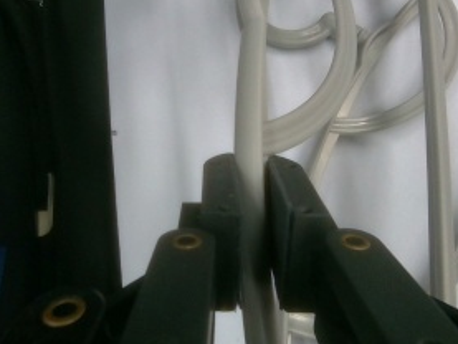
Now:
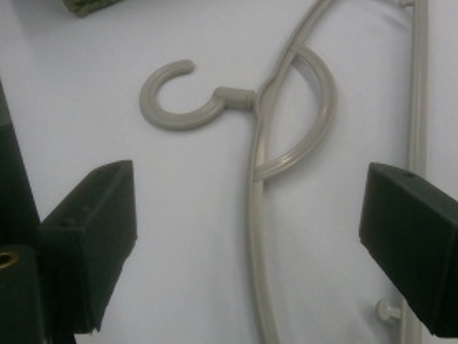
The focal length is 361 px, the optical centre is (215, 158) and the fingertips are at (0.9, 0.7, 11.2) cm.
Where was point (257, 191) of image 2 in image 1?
[330, 141]
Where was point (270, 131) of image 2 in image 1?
[367, 82]
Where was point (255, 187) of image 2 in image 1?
[329, 137]
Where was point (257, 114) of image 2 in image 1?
[361, 58]
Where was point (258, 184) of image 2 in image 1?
[333, 135]
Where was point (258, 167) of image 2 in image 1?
[339, 119]
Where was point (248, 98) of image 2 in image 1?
[359, 36]
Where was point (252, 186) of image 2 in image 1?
[327, 134]
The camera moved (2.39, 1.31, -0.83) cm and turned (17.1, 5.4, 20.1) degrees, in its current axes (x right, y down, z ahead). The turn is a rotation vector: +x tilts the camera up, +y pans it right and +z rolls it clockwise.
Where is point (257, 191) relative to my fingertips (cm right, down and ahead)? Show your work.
Same point in image 1: (330, 141)
Lens distortion: small
Corrected for the turn = (330, 141) rotated by (-17.1, -5.4, -20.1) degrees = (301, 215)
Parallax in x = 301 - 257 = 44 px
Pixels from centre = 301 - 215 = 86 px
Depth = (focal length * move right - pixels from centre * move ahead) / parallax = (361 * 2.39 - 86 * (-0.83)) / 44 = (862.79 - (-71.38)) / 44 = 934.17 / 44 = 21.2 cm
Right of the camera = (x - centre x) * depth / focal length = (257 - 215) * 21.2 / 361 = 2.5 cm
Down from the camera = (y - centre y) * depth / focal length = (191 - 158) * 21.2 / 361 = 1.9 cm
Offset = (right, down, depth) - fingertips = (2.5, 1.9, 21.2) - (0.9, 0.7, 11.2) = (1.6, 1.2, 10.0) cm
If I closed now, would that point be between the fingertips? no
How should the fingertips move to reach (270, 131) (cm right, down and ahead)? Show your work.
Same point in image 1: (367, 82)
Lens distortion: small
Corrected for the turn = (367, 82) rotated by (-17.1, -5.4, -20.1) degrees = (310, 151)
Parallax in x = 310 - 270 = 40 px
Pixels from centre = 310 - 215 = 95 px
Depth = (focal length * move right - pixels from centre * move ahead) / parallax = (361 * 2.39 - 95 * (-0.83)) / 40 = (862.79 - (-78.85)) / 40 = 941.64 / 40 = 23.5 cm
Right of the camera = (x - centre x) * depth / focal length = (270 - 215) * 23.5 / 361 = 3.6 cm
Down from the camera = (y - centre y) * depth / focal length = (131 - 158) * 23.5 / 361 = -1.8 cm
Offset = (right, down, depth) - fingertips = (3.6, -1.8, 23.5) - (0.9, 0.7, 11.2) = (2.7, -2.5, 12.3) cm
If I closed now, would that point be between the fingertips? no
